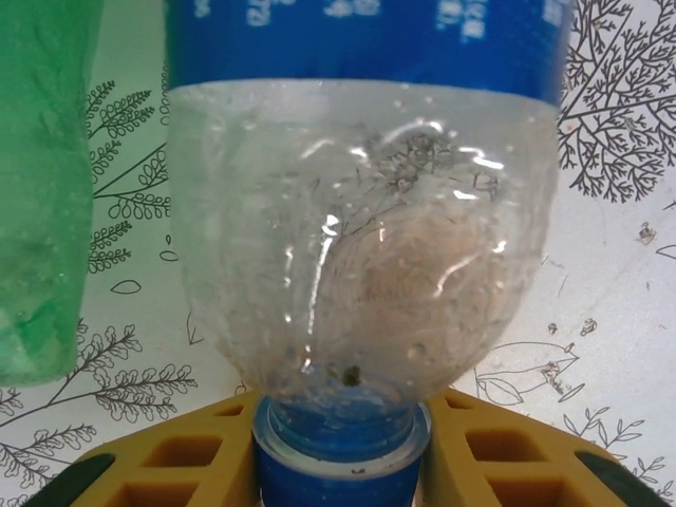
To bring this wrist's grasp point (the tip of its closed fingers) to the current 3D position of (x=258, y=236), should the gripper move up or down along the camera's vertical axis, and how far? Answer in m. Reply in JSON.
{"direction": "up", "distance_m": 0.037}

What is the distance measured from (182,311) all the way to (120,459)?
42 mm

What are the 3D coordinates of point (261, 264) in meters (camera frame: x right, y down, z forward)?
(-0.010, 0.001, 0.056)

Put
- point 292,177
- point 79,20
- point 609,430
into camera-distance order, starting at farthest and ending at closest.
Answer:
point 609,430 → point 79,20 → point 292,177

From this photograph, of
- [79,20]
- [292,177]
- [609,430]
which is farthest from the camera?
[609,430]

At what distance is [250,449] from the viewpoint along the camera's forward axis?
0.219ft

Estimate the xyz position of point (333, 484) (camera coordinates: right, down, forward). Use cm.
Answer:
(0.0, 3.5, 6.3)

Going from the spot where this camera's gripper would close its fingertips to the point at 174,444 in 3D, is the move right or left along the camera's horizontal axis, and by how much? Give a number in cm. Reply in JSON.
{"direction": "left", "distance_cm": 2.9}

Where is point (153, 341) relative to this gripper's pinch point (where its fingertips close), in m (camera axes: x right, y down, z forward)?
(-0.046, -0.013, 0.008)

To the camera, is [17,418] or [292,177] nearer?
[292,177]

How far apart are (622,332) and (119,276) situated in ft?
0.407

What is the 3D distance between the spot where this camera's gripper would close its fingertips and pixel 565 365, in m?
0.058

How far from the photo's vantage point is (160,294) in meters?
0.099

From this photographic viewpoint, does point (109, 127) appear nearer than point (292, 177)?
No

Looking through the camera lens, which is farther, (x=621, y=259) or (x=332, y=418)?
(x=621, y=259)

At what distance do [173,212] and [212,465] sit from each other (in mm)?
54

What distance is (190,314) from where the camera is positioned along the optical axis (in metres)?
0.100

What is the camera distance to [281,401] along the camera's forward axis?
0.217 ft

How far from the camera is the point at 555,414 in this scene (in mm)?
107

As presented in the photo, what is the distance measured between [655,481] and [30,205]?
0.560ft

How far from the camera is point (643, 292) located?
0.101 meters

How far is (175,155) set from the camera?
0.087m

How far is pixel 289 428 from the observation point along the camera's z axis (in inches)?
2.66

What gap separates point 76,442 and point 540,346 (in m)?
0.120

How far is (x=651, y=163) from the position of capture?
0.096m

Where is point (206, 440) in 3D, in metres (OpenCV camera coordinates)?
(-0.022, 0.032, 0.071)

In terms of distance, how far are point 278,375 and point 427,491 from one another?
0.035 meters
